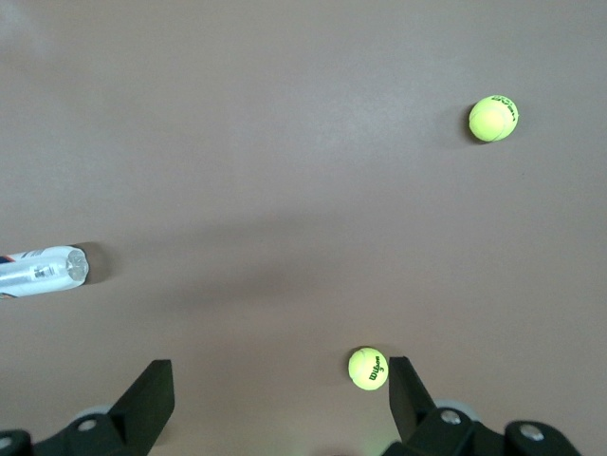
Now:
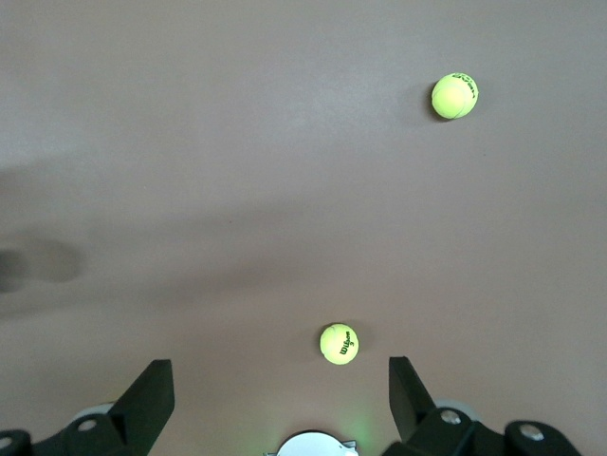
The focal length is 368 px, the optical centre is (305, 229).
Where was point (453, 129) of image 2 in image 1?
[491, 152]
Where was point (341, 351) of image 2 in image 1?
[371, 377]
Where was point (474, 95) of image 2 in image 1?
[514, 118]
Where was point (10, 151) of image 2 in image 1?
[55, 168]
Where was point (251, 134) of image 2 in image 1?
[285, 154]
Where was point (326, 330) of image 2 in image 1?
[355, 353]
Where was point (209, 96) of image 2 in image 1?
[244, 117]
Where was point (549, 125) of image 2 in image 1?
[594, 149]
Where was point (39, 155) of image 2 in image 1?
[80, 172]
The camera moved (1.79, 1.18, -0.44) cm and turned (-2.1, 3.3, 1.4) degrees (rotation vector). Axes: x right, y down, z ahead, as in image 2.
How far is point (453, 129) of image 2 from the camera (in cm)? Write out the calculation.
Same point in image 1: (491, 152)
Lens distortion: small
Corrected for the turn = (491, 152) rotated by (2.1, -3.3, -1.4) degrees = (465, 136)
Parallax in x = 465 - 453 = 12 px
Pixels from centre = 465 - 305 = 160 px
Depth = (focal length * move right - pixels from centre * move ahead) / parallax = (368 * 1.79 - 160 * (-0.44)) / 12 = (658.72 - (-70.4)) / 12 = 729.12 / 12 = 60.8 cm
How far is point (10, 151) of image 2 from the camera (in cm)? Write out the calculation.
Same point in image 1: (55, 168)
Lens distortion: small
Corrected for the turn = (55, 168) rotated by (2.1, -3.3, -1.4) degrees = (19, 158)
Parallax in x = 19 - 10 = 9 px, too small to triangulate
Depth: about 59.4 cm
